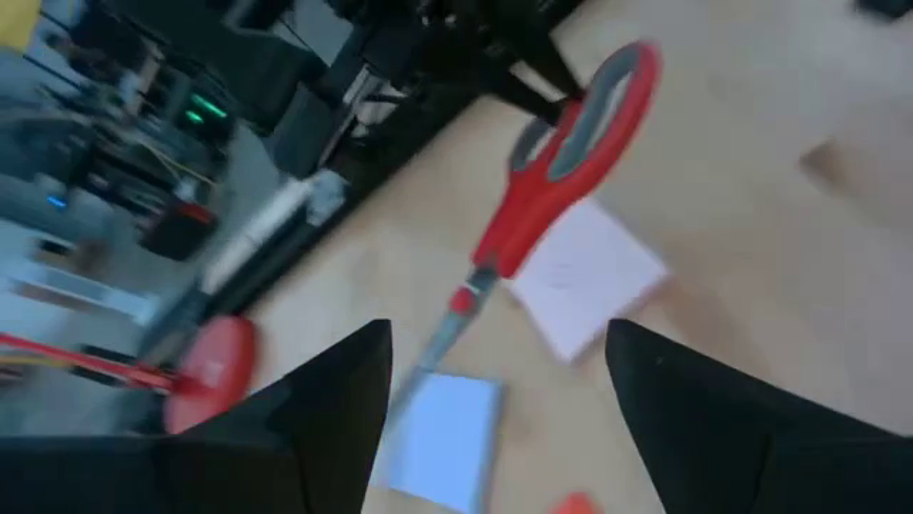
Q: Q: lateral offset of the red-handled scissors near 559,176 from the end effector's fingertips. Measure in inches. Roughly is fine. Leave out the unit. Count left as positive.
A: -1
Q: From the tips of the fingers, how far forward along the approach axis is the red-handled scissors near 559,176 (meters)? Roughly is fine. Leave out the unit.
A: 0.06
